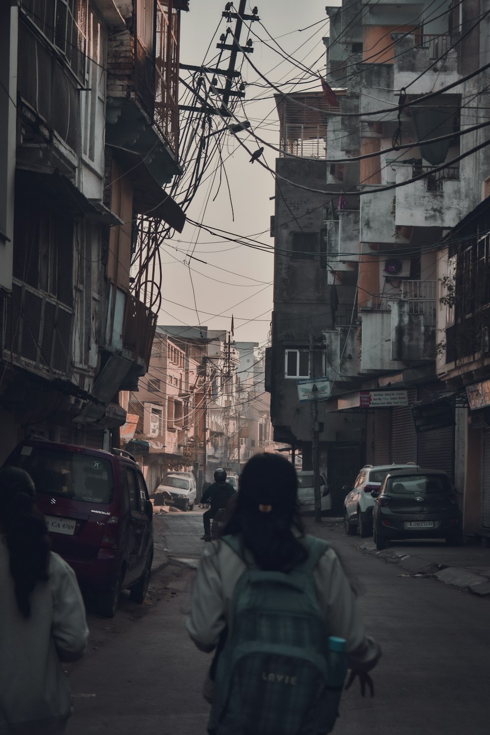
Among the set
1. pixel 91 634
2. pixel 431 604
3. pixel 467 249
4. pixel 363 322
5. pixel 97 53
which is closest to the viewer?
pixel 91 634

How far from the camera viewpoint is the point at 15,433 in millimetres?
15602

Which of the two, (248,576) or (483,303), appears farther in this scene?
(483,303)

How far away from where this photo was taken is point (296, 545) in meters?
3.25

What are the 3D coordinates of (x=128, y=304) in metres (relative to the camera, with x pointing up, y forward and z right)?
(1.36, 21.12, -2.51)

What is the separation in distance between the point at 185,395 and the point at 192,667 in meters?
66.2

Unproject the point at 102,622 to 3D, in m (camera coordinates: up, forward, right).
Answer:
(-2.83, 10.87, -1.58)

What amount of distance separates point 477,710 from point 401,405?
77.0 feet

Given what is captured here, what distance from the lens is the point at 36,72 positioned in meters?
14.2

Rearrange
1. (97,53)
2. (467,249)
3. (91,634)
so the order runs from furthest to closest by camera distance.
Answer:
(467,249) → (97,53) → (91,634)

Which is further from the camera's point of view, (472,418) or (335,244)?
(335,244)

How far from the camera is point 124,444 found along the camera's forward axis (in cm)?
5456

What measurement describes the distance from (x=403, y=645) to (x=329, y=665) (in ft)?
22.9

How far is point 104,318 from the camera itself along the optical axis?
63.8ft

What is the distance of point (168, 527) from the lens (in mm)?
33219

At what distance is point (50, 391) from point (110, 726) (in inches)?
345

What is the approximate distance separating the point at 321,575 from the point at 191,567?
16.0 meters

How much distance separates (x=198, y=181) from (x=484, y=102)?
12.4 m

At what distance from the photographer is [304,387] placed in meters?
33.4

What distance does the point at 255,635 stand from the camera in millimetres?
3088

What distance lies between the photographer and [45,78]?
583 inches

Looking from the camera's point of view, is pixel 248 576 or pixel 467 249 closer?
pixel 248 576

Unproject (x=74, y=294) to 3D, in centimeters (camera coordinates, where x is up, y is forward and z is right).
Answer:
(132, 1764, -307)
